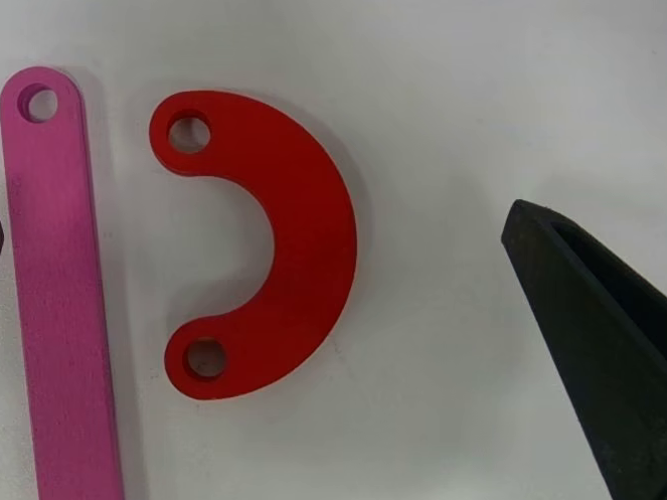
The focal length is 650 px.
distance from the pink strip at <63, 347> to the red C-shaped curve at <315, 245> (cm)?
The real-world distance between the pink strip at <63, 347> and the red C-shaped curve at <315, 245> is approximately 6.1 cm.

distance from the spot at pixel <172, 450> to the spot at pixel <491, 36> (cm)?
The real-world distance between the spot at pixel <172, 450> and the spot at pixel <491, 36> is approximately 12.4 cm.

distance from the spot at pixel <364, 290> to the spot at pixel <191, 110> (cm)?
The real-world distance between the spot at pixel <364, 290> and the spot at pixel <191, 110> is approximately 5.8 cm.

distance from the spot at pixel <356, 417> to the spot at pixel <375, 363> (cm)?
The real-world distance between the spot at pixel <356, 417> and the spot at pixel <375, 363> is approximately 1.3 cm.

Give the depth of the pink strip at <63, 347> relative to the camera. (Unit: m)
From the viewpoint of this photo, the pink strip at <63, 347> is 0.139 m away.

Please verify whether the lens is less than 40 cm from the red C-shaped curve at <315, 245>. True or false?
true

